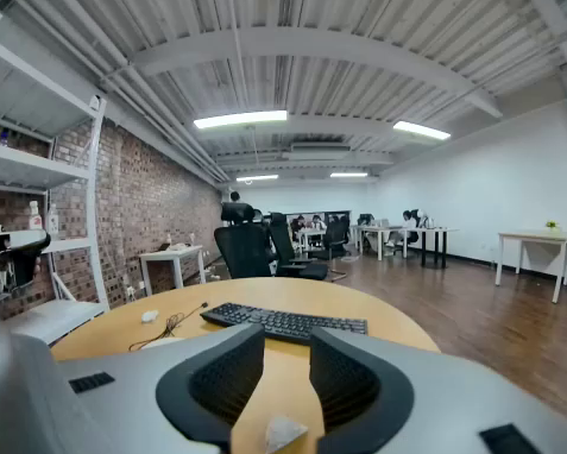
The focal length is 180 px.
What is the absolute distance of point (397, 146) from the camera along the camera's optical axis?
3.967 meters

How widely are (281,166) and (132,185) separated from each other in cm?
365.4

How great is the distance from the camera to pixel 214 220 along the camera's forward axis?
4879 millimetres

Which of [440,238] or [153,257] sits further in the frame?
[440,238]

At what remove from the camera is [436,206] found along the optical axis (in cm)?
321.4

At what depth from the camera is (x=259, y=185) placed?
5.009 metres

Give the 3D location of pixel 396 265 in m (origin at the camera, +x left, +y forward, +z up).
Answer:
(-2.199, 3.083, -0.734)

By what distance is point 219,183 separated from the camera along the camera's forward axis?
4975 mm

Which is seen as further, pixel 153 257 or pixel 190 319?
pixel 153 257

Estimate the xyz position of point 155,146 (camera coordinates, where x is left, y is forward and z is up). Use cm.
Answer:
(188.8, 226.3, 119.9)

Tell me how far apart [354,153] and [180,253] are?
176.68 inches

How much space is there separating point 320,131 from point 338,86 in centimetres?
91.7

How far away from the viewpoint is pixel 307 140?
3.808m

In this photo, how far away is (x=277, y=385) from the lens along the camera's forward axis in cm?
23.6

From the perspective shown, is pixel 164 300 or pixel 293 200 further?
pixel 293 200

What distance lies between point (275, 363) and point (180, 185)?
3.535 metres

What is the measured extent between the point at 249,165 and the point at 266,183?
72.5 centimetres

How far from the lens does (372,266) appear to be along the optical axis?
3.154 metres

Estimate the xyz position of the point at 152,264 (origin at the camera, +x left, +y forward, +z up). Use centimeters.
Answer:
(179.6, 214.9, -48.6)

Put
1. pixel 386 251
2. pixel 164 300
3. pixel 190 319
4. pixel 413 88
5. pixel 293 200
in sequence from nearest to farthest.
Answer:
pixel 190 319 < pixel 164 300 < pixel 413 88 < pixel 386 251 < pixel 293 200

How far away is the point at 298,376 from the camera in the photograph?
0.253 meters

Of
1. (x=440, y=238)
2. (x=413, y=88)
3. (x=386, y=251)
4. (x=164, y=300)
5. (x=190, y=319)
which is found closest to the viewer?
(x=190, y=319)

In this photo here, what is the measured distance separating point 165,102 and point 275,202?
3.472 metres
